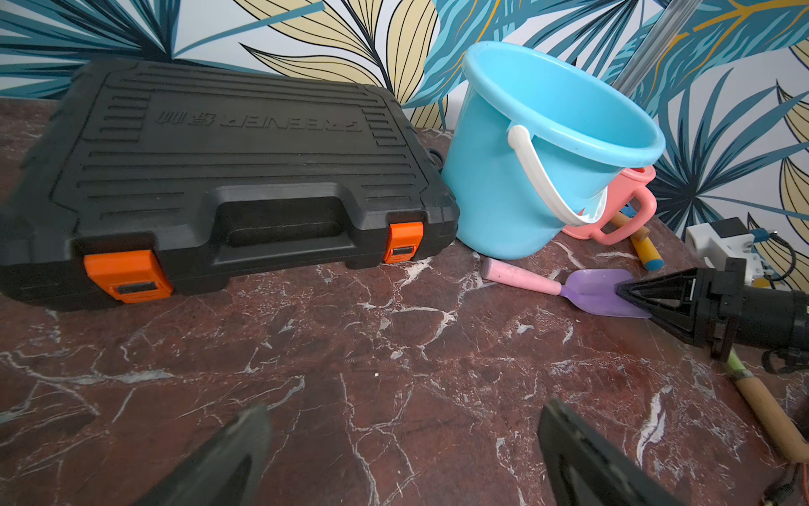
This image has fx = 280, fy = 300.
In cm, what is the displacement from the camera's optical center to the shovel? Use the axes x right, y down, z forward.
(24.2, 4.6, 37.1)
